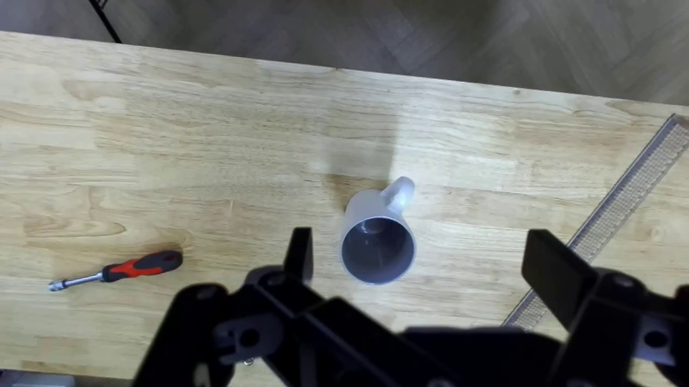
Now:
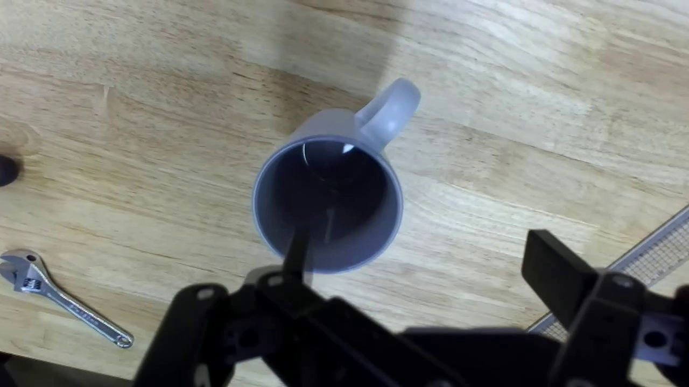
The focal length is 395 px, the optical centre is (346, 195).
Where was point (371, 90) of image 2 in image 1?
[385, 175]
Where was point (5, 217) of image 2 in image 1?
[171, 288]
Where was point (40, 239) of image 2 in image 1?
hidden
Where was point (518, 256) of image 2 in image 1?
[498, 258]
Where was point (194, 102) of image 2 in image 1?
[283, 200]
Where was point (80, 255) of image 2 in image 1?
hidden
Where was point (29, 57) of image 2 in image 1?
[187, 192]
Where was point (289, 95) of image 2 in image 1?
[338, 186]
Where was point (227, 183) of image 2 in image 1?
hidden
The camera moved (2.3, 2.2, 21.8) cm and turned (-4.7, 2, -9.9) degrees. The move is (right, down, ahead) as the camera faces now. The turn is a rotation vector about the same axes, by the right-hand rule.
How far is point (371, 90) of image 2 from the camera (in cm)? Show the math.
Same point in image 1: (385, 175)
Lens distortion: small
Without the rotation = (385, 175) rotated by (4.7, -2, 9.9) degrees = (377, 148)
Disparity in y = 148 - 90 = 58 px
Pixels from centre = 148 - 195 = -47 px
Depth = (focal length * move down - pixels from centre * move ahead) / disparity = (395 * 2.2 - (-47) * 21.8) / 58 = (869 - (-1024.6)) / 58 = 1893.6 / 58 = 32.6 cm
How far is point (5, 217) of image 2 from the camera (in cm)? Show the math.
Same point in image 1: (171, 288)
Lens distortion: small
Without the rotation = (171, 288) rotated by (4.7, -2, 9.9) degrees = (146, 223)
Disparity in x = 146 - 5 = 141 px
Pixels from centre = 146 - 346 = -200 px
Depth = (focal length * move right - pixels from centre * move ahead) / disparity = (395 * 2.3 - (-200) * 21.8) / 141 = (908.5 - (-4360)) / 141 = 5268.5 / 141 = 37.4 cm
